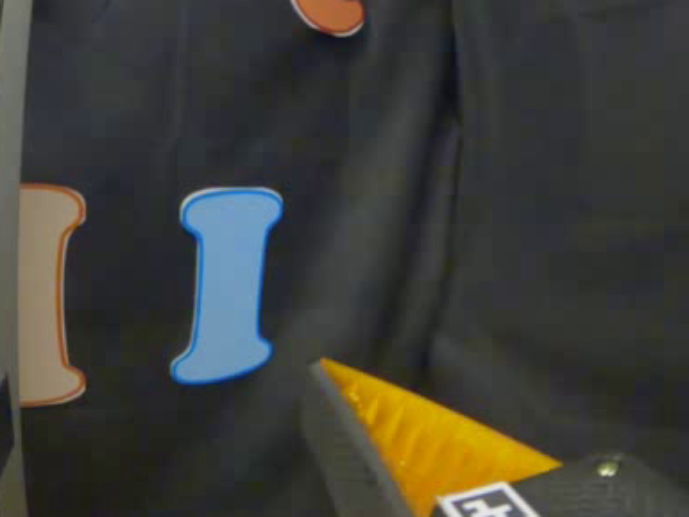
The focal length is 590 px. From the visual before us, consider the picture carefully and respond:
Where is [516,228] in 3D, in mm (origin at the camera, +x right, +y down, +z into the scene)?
(281, -43, 910)

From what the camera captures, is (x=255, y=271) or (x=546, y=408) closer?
(x=255, y=271)

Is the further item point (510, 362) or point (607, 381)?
point (510, 362)

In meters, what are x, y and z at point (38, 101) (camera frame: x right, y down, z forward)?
(-0.334, -0.192, 0.542)

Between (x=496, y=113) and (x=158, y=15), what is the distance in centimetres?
58.2

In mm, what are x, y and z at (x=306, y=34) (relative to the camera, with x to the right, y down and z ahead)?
(-41, -354, 757)

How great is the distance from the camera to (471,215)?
959 millimetres

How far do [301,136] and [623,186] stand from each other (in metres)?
0.494

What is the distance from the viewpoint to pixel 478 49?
0.936m

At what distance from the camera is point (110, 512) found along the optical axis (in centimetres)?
70.0

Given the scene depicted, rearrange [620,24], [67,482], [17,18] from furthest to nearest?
[620,24] → [67,482] → [17,18]

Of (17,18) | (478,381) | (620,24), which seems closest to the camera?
(17,18)

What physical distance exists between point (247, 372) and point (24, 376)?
0.306 m

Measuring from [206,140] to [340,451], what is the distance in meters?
0.619

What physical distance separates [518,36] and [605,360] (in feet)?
1.955

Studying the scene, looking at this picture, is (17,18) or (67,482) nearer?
(17,18)

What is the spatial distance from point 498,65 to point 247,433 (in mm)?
767

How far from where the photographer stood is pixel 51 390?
0.603 metres

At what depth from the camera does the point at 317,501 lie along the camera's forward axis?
0.932 m

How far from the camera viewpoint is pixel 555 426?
33.35 inches

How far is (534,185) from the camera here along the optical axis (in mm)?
889

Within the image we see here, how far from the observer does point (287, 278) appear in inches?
31.38

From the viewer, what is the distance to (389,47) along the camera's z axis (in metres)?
0.853
